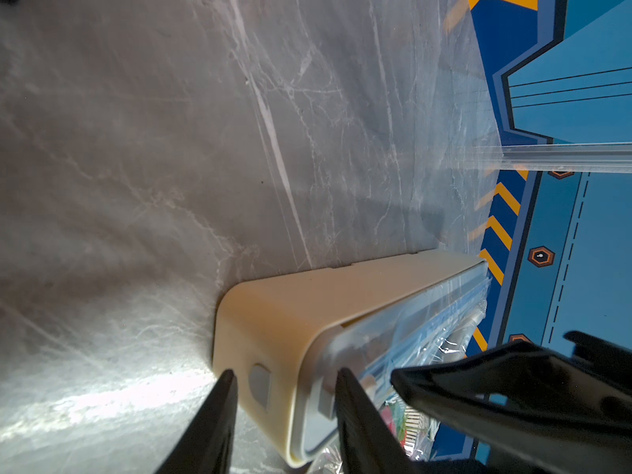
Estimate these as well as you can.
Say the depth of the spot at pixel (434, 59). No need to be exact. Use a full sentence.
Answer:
The photo places the spot at pixel (434, 59) at a depth of 28 centimeters.
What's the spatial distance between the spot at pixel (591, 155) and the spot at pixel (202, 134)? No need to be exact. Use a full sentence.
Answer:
As the crow flies, the spot at pixel (591, 155) to the spot at pixel (202, 134) is 83 centimeters.
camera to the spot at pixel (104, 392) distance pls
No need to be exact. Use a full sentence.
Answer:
Along the camera's viewing axis, the spot at pixel (104, 392) is 10 centimeters out.
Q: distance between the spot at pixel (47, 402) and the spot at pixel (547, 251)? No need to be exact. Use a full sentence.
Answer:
The distance separating the spot at pixel (47, 402) and the spot at pixel (547, 251) is roughly 85 centimeters.
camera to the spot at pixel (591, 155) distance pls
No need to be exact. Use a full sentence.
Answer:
Looking through the camera, the spot at pixel (591, 155) is about 63 centimeters away.
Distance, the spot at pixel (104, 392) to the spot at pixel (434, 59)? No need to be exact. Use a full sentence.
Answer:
The Euclidean distance from the spot at pixel (104, 392) to the spot at pixel (434, 59) measures 35 centimeters.
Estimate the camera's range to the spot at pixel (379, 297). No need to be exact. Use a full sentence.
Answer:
The spot at pixel (379, 297) appears at a camera distance of 15 centimeters.
